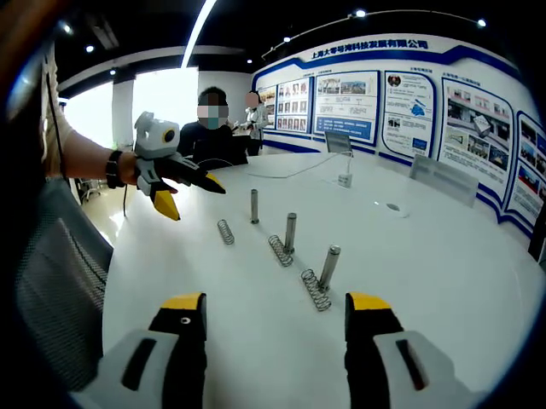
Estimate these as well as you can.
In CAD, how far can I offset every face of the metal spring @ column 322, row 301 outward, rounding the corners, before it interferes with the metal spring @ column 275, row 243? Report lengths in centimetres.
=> about 2.1 centimetres
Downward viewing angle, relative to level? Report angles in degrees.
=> about 25 deg
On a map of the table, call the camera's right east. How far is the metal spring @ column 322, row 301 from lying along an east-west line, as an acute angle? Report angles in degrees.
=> about 78 deg
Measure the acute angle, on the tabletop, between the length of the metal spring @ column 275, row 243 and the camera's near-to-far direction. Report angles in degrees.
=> about 24 deg
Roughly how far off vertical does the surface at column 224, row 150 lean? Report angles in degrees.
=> about 18 deg
